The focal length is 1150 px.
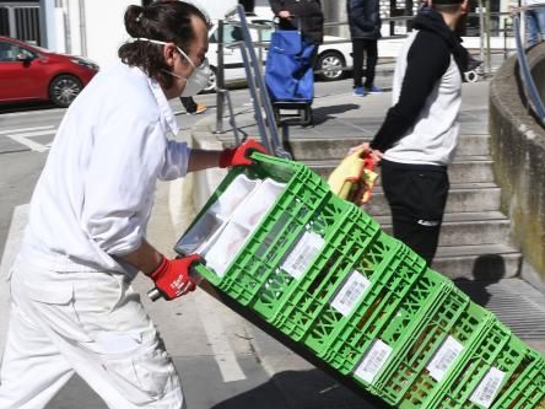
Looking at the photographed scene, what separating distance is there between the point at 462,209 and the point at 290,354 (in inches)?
114

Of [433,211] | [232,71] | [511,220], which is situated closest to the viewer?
[433,211]

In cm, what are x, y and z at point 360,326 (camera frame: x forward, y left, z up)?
(418, -32, -44)

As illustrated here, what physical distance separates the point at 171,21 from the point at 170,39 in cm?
7

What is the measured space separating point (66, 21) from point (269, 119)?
2185 centimetres

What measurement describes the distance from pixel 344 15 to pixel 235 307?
27.4 meters

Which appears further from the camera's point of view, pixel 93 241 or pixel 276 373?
pixel 276 373

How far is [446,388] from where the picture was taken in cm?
429

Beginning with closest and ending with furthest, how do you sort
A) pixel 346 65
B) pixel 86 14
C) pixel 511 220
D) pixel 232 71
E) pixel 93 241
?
pixel 93 241
pixel 511 220
pixel 232 71
pixel 346 65
pixel 86 14

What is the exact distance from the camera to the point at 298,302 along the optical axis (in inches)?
161

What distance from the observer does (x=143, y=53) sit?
4112mm

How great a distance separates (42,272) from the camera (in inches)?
162

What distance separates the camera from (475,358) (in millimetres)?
4329

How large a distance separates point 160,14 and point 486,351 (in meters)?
1.74

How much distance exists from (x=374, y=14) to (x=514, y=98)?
5707 mm

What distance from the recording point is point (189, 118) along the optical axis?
18559 millimetres

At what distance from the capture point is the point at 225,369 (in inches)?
265

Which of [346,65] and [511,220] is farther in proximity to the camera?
[346,65]

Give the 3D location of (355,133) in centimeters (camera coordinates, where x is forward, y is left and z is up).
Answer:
(1108, -80, 68)

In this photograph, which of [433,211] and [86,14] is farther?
[86,14]

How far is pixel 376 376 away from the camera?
419 cm

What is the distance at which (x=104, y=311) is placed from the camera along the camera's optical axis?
408cm

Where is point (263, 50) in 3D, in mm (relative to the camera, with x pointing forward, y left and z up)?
(13655, 99, 1787)
